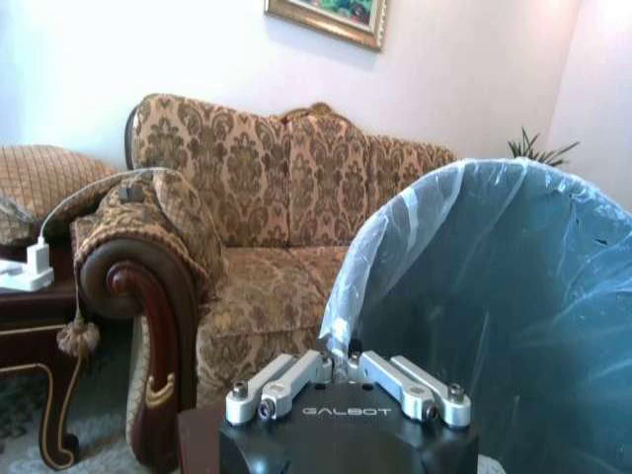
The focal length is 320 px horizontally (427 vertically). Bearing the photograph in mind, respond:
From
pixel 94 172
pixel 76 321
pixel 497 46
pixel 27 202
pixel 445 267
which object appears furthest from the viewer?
pixel 497 46

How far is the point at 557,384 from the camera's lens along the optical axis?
26.7 cm

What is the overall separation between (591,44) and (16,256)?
4.178 m

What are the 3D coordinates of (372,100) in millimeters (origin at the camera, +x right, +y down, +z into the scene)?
(361, -718, 2209)

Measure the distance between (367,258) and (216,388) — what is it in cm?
102.6

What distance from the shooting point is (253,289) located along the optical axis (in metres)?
1.236

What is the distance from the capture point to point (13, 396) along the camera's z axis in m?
1.244

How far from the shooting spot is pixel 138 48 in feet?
5.146

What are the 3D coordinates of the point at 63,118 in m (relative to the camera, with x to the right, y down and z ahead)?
(-1.205, -0.422, 1.496)

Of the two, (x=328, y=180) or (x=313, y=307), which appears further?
(x=328, y=180)

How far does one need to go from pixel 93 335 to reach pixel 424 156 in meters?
1.920

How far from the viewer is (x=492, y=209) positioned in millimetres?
263

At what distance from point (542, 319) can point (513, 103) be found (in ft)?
10.362

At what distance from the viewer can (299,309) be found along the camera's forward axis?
1215mm

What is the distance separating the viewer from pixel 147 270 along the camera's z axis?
964 mm

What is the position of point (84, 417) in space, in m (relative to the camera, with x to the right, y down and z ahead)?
(-0.914, 0.518, 1.231)

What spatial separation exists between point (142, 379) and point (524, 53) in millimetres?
3336

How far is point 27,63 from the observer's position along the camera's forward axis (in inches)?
55.35

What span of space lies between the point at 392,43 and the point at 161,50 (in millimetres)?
1449

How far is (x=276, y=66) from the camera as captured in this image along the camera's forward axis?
1882 millimetres

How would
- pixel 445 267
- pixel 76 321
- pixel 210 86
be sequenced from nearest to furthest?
pixel 445 267 < pixel 76 321 < pixel 210 86

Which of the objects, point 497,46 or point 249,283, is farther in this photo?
point 497,46

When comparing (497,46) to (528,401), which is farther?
(497,46)
